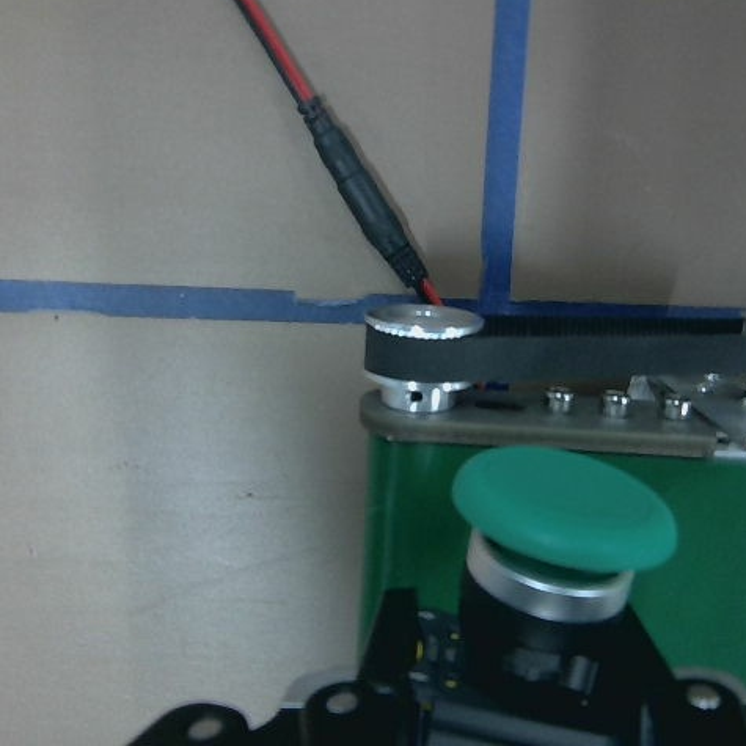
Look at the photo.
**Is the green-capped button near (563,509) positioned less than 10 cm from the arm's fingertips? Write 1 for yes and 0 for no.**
1

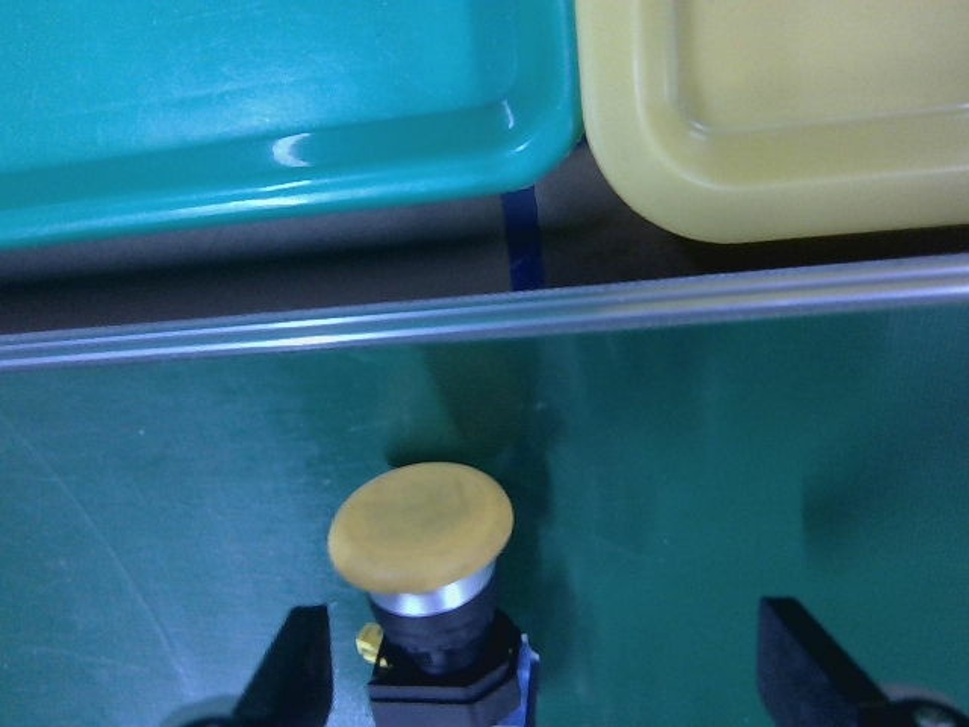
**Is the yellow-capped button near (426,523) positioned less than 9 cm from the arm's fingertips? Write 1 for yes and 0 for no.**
1

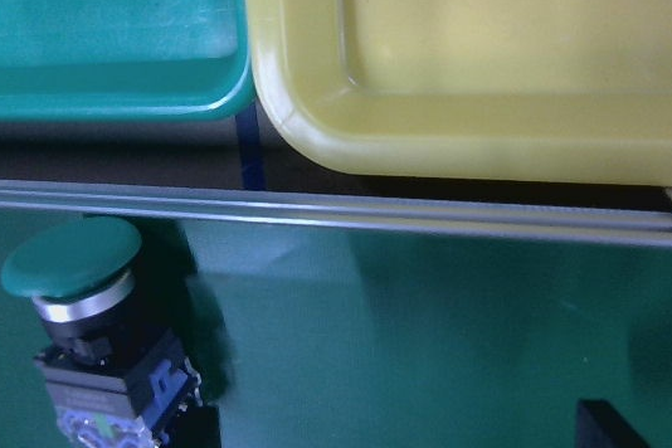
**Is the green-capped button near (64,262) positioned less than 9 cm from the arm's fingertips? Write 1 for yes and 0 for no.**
0

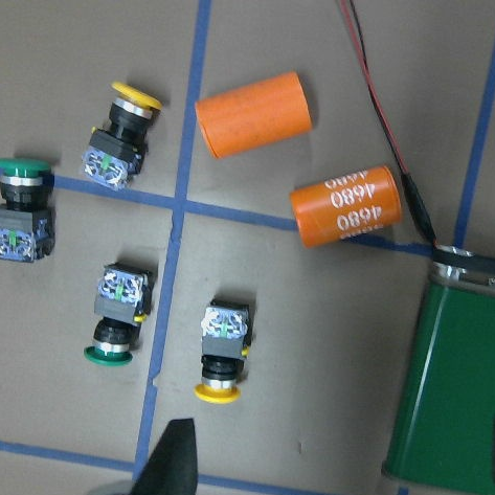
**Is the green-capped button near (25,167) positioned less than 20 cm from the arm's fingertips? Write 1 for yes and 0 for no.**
0

